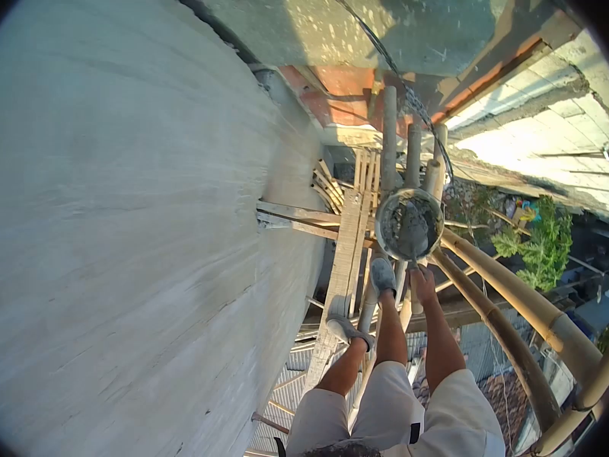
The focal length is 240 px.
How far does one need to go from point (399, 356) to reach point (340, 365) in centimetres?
24.7

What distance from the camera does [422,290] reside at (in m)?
0.521

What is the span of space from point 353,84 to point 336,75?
0.431 feet

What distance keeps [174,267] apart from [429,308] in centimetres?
66.4

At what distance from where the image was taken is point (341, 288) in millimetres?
1026

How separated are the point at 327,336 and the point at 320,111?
1.474 m

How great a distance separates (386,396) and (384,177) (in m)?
0.809

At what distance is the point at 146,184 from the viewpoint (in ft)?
1.357

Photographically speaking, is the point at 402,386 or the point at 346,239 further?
the point at 346,239

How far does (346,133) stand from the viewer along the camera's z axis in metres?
2.381

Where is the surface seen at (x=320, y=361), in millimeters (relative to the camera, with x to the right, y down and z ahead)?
(92, 712, 1111)

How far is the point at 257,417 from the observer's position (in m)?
1.432

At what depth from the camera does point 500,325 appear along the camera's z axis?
378 mm

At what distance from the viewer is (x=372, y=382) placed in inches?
21.24

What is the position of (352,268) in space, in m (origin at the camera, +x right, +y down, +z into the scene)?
(0.213, 0.177, 1.012)

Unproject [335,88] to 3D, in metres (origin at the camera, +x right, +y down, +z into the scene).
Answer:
(0.180, -0.782, 1.134)

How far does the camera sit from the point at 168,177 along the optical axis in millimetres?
483

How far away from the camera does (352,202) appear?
3.202 feet

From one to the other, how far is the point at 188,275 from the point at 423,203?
831mm
